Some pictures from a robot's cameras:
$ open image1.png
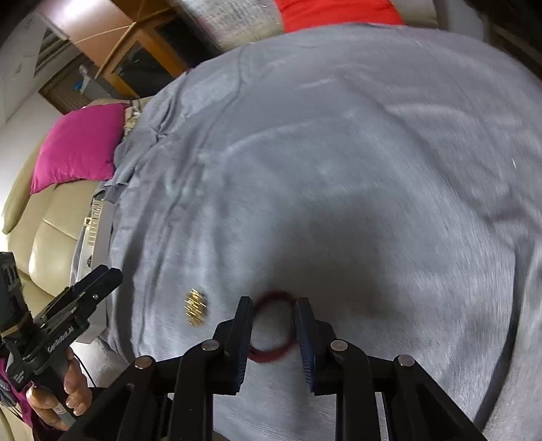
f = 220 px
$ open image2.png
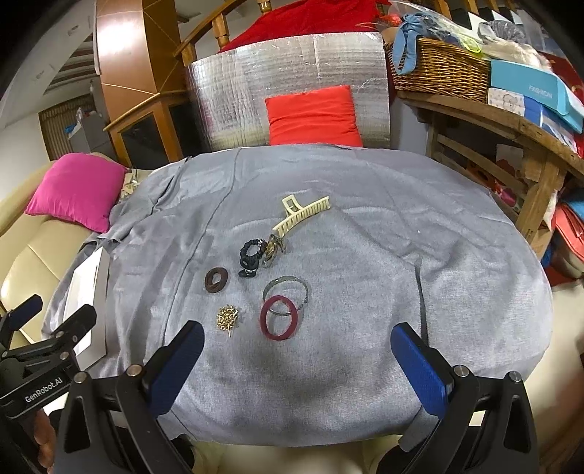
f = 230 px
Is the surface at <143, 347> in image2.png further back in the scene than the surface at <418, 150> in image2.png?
no
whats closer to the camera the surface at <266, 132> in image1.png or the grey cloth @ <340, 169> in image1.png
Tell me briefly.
The grey cloth @ <340, 169> in image1.png is nearer.
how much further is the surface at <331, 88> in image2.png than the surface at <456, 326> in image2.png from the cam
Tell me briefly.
Close to 60.2 cm.
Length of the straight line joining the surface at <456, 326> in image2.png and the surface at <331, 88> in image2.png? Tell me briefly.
They're about 106.3 cm apart.
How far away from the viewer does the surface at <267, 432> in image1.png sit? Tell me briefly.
Somewhere near 12.1 cm.
